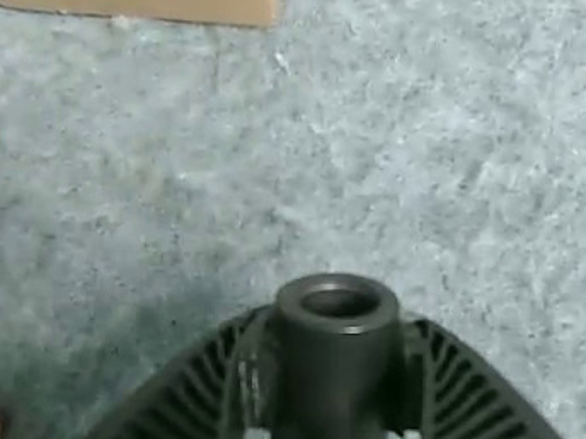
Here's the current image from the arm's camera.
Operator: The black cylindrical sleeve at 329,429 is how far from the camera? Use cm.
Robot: Estimated at 11.7 cm.
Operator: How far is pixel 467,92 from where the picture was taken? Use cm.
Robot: Maybe 21.9 cm.
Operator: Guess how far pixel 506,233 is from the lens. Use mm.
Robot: 195 mm from the camera.
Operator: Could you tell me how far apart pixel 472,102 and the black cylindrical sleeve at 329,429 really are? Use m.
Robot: Straight line: 0.128 m.
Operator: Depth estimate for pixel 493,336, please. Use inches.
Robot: About 7.2 in from the camera.
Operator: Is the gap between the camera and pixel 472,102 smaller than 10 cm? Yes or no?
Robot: No
